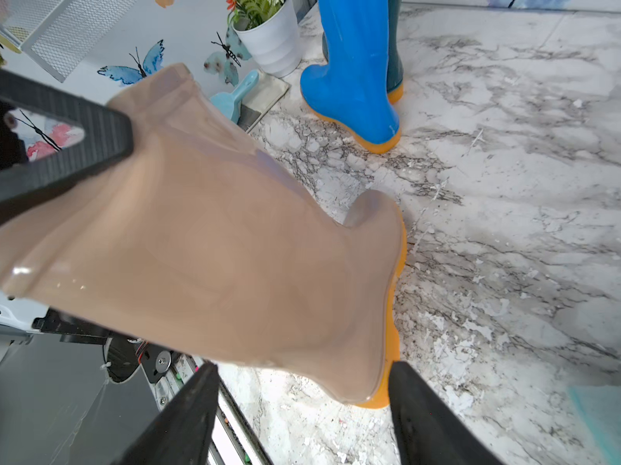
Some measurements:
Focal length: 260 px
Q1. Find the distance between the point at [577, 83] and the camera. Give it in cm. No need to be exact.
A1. 36

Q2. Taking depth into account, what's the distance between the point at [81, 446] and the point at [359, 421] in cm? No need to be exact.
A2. 46

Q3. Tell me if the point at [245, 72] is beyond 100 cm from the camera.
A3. No.

